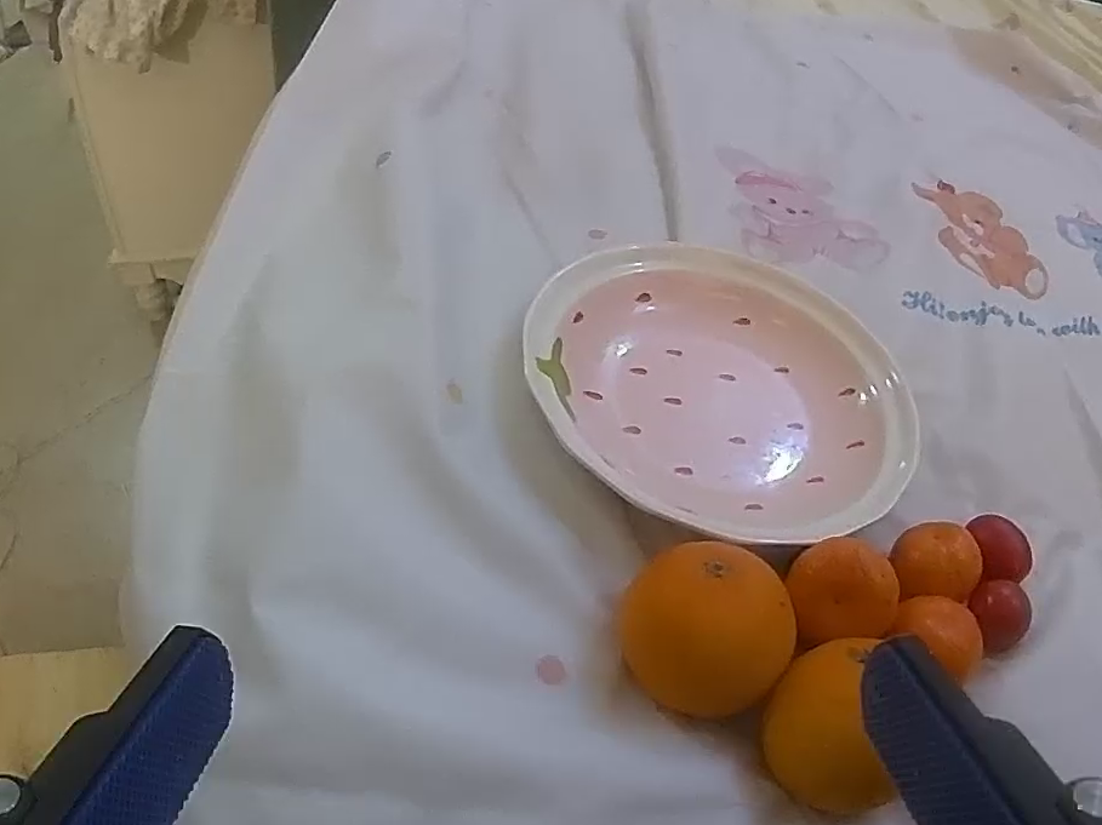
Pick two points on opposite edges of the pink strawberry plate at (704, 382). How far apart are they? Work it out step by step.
Actual span ≈ 19.8 cm
Edges: (526, 319), (915, 466)
Span in pixels = √((915 − 526)² + (466 − 319)²) = 416 px
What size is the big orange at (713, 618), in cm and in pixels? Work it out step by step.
Actual span ≈ 6.1 cm
Edges: (650, 697), (762, 560)
Span in pixels = √((762 − 650)² + (697 − 560)²) = 177 px
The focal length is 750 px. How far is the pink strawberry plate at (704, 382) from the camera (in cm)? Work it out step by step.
Depth = focal length × actual span / span in pixels = 750 × 19.8 / 416 = 35.7 cm
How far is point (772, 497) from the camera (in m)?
0.33
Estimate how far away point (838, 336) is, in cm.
38.8
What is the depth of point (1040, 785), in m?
0.07
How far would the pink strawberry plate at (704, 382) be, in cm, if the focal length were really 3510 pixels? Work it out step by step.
Depth = focal length × actual span / span in pixels = 3510 × 19.8 / 416 = 167.1 cm
